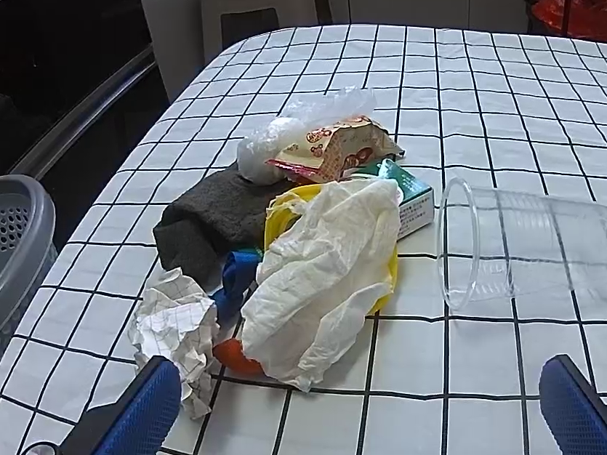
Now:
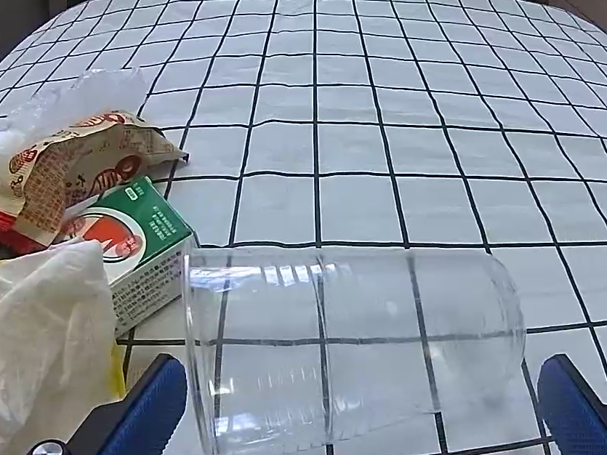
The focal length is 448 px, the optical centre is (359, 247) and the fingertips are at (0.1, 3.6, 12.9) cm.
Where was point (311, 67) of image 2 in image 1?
[475, 99]
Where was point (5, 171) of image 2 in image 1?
[302, 141]
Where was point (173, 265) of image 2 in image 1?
[420, 207]
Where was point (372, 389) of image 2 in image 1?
[536, 282]
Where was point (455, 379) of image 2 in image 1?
[583, 282]
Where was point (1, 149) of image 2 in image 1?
[288, 128]
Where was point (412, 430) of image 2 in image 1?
[560, 306]
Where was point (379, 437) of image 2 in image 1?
[541, 307]
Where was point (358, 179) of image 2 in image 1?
[518, 173]
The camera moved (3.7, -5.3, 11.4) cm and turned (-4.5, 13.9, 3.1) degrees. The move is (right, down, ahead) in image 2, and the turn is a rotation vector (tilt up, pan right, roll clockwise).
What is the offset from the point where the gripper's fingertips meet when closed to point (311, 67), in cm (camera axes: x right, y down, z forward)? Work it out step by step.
Same point in image 1: (475, 99)
Lens distortion: too large to triangulate
Depth by eye: about 30.1 cm
Right of the camera: about -3.5 cm
Down from the camera: about -12.8 cm
From the fingertips = (right, down, depth) - fingertips = (-3.5, -12.8, 30.1) - (0.1, 3.6, 12.9) = (-3.6, -16.4, 17.2) cm
Is that point where the fingertips would close? no
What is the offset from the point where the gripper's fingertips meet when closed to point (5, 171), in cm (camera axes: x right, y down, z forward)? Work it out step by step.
Same point in image 1: (302, 141)
Lens distortion: too large to triangulate
Depth by eye: about 13.5 cm
Right of the camera: about -14.1 cm
Down from the camera: about -3.0 cm
From the fingertips = (right, down, depth) - fingertips = (-14.1, -3.0, 13.5) - (0.1, 3.6, 12.9) = (-14.2, -6.6, 0.6) cm
Is that point where the fingertips would close? no
